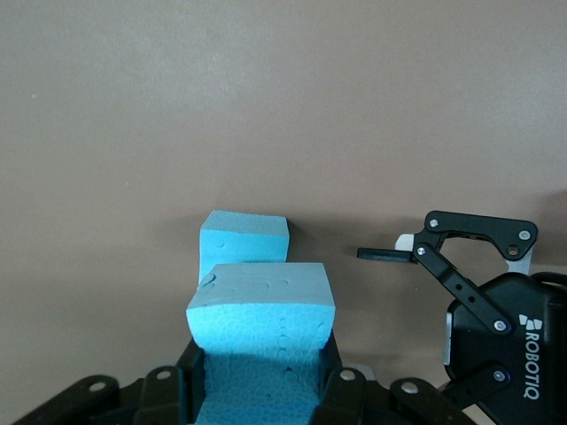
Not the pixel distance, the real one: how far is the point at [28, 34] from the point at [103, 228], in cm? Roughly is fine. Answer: Close to 14 cm.
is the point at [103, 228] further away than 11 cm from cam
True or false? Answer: true
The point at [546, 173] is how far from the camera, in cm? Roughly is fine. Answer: Close to 29 cm.
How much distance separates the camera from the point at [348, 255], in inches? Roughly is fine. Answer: 11 in, roughly.
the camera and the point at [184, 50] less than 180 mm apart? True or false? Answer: false
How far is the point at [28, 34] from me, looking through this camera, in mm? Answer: It's 238 mm away.
